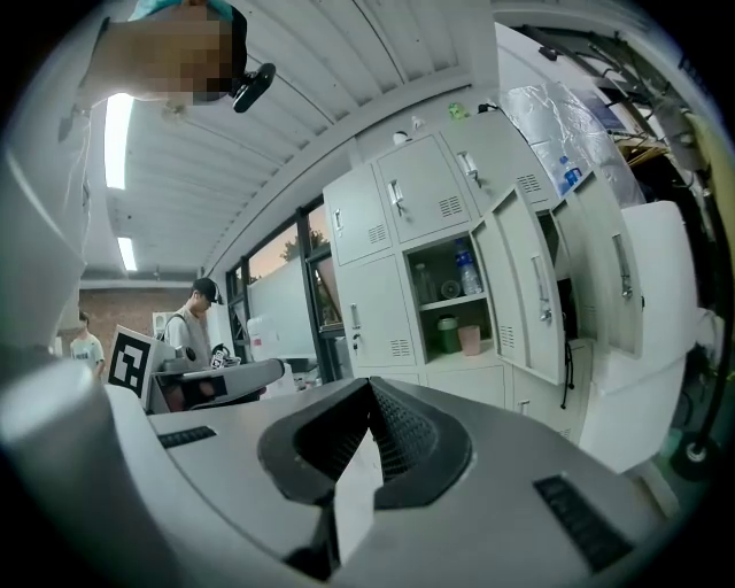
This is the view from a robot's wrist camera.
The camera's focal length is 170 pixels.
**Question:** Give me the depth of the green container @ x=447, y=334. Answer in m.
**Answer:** 0.637 m

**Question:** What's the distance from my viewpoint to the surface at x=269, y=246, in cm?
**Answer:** 237.1 cm

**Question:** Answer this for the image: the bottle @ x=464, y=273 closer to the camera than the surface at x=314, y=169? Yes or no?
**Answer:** yes

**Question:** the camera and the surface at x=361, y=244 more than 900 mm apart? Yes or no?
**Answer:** no

